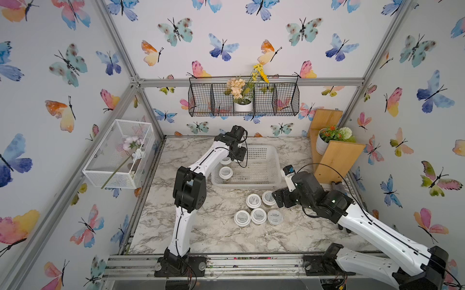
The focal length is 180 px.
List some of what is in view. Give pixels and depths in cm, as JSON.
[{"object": "yogurt cup", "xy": [253, 200], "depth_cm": 87.1}, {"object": "white pot green plant", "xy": [325, 134], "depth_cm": 94.3}, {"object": "white pot beige flowers", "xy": [242, 90], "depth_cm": 84.1}, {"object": "yogurt cup without cap", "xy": [275, 217], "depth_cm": 83.8}, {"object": "wooden corner shelf", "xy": [338, 159], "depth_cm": 85.8}, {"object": "aluminium base rail", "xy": [206, 266], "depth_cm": 75.2}]
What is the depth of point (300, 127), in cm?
118.4
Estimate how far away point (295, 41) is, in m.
0.83
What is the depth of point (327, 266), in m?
0.66
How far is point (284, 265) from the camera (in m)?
0.77
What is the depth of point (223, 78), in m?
0.90
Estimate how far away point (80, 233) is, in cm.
64.5
